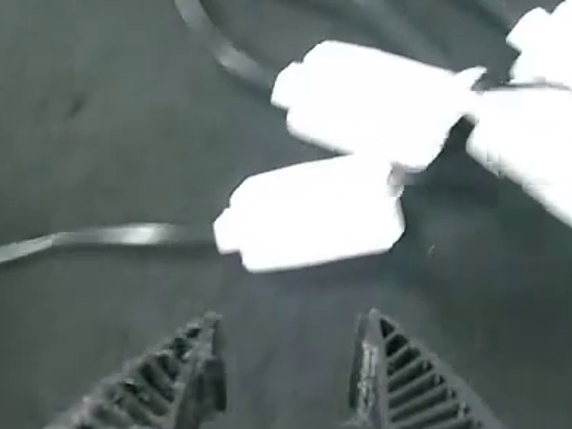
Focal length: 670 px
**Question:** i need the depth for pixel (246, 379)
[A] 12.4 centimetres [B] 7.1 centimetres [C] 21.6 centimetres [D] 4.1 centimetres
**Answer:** C

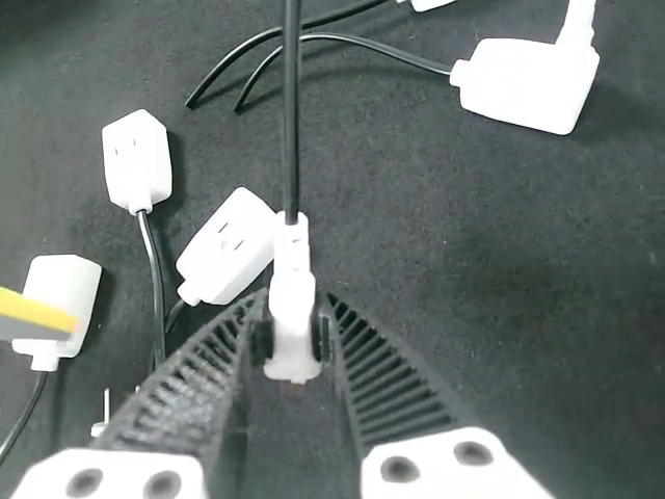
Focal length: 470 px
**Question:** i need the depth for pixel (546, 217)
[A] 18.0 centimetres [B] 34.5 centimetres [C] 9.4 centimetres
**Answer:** A

